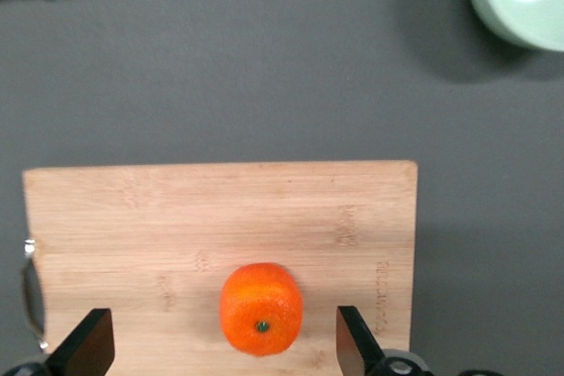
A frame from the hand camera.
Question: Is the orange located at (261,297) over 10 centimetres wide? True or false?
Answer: False

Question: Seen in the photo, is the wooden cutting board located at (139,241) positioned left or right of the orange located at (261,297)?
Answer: left

